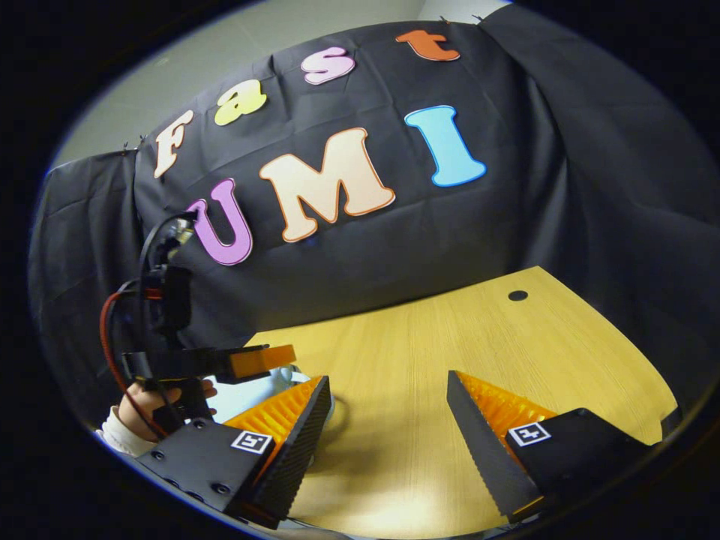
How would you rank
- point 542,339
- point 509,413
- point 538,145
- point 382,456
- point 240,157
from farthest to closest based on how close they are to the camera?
point 240,157 > point 538,145 > point 542,339 > point 382,456 > point 509,413

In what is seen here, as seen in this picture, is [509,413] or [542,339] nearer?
[509,413]

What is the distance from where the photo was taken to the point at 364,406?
41.9 centimetres

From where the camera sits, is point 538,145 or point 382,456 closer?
point 382,456

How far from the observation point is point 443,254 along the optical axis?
2.386ft

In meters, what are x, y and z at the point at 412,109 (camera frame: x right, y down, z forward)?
(0.152, -0.613, 0.619)

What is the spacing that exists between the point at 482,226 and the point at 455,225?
0.300ft

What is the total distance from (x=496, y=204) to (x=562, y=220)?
0.952 ft

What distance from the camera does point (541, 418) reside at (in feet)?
0.211

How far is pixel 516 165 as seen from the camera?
59.2 centimetres

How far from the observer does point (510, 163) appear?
23.42 inches

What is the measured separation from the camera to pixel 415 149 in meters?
0.650

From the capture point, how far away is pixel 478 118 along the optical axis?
57.3 centimetres

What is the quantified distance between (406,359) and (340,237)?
45.3 cm

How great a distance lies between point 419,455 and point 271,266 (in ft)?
2.497

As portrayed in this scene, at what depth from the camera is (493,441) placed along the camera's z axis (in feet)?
0.196

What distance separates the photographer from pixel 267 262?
0.809 meters

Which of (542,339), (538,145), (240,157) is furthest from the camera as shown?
(240,157)

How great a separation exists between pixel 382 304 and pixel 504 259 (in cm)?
45.7

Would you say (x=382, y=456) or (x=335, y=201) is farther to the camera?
(x=335, y=201)

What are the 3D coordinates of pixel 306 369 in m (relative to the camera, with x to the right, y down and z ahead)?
(-0.158, 0.315, 0.616)

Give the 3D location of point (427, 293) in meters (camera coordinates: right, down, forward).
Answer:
(0.227, 0.090, 0.780)

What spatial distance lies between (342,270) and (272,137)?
60.7 centimetres
